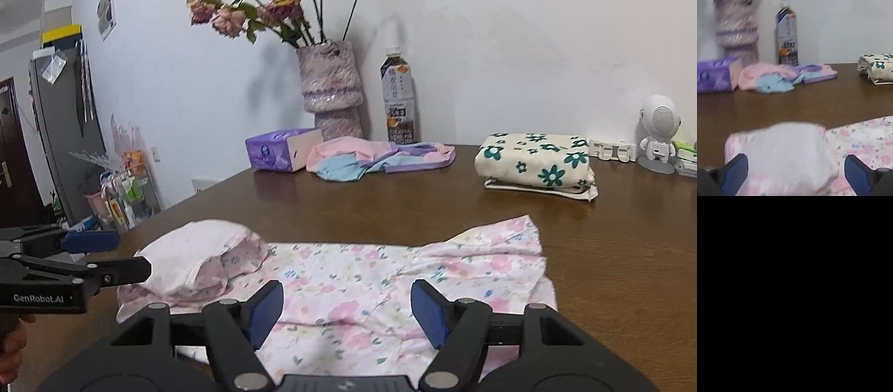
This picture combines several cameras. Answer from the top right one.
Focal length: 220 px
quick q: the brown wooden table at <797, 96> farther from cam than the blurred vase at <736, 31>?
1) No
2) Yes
1) No

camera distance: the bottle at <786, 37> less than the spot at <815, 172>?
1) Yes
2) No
2) No

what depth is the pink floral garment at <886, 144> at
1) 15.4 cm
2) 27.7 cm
2) 27.7 cm

